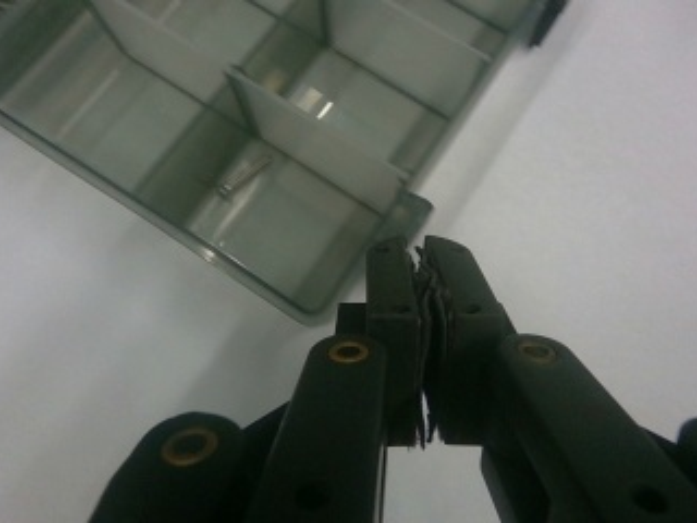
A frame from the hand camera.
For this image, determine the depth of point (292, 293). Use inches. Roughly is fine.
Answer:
It's 7 inches away.
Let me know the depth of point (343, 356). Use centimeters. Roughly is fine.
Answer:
The depth is 7 centimeters.
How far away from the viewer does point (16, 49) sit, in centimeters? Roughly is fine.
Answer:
Estimated at 16 centimeters.
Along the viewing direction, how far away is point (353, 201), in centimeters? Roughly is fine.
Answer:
Looks like 18 centimeters.
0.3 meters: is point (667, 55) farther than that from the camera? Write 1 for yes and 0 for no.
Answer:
0
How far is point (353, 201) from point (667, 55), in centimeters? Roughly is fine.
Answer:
Estimated: 15 centimeters.
